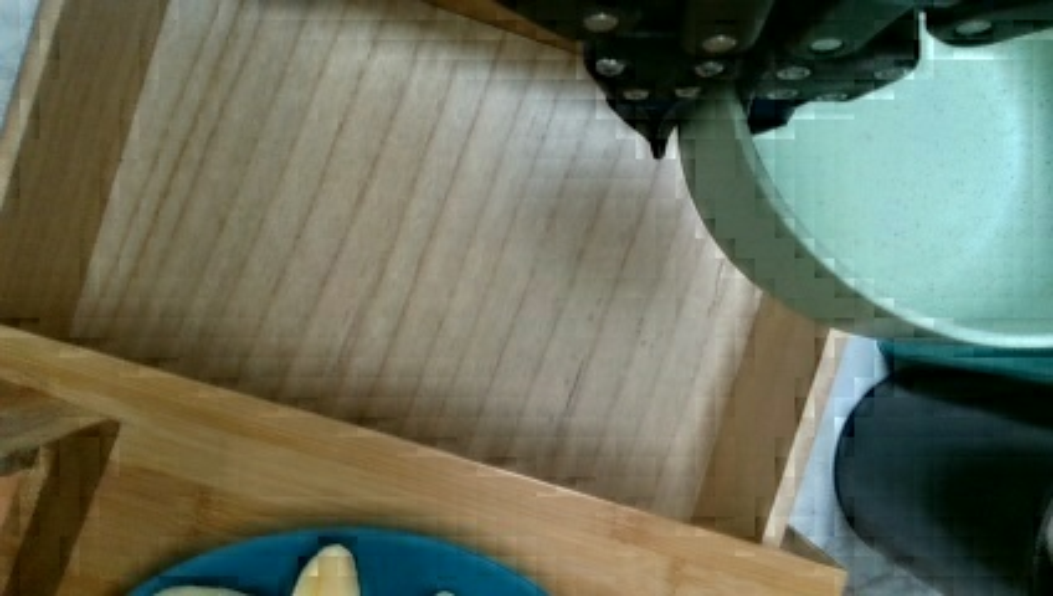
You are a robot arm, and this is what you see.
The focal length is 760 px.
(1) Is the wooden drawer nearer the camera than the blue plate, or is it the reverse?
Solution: The blue plate
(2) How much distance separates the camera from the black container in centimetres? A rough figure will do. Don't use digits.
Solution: Thirty-five centimetres
